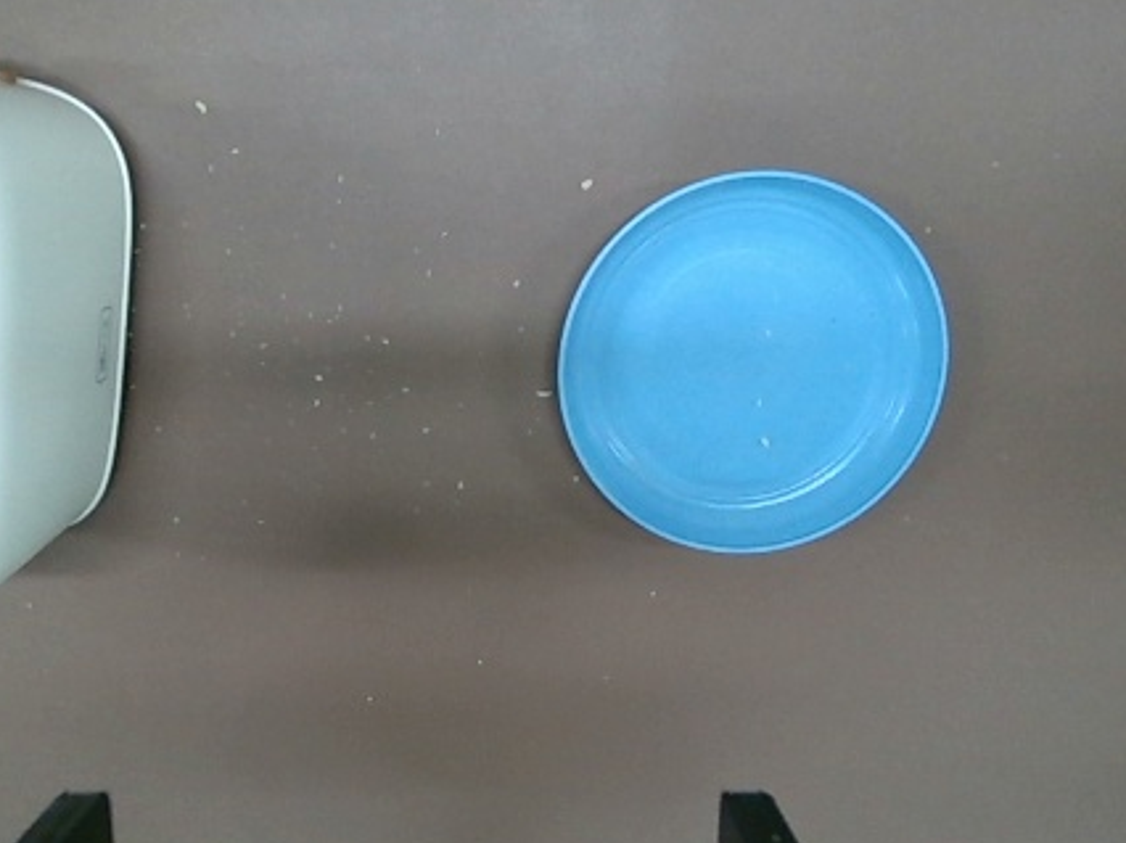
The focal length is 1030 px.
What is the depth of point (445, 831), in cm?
62.1
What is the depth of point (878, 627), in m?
0.584
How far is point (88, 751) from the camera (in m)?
0.607
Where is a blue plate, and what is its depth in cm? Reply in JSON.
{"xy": [754, 334], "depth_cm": 53.3}
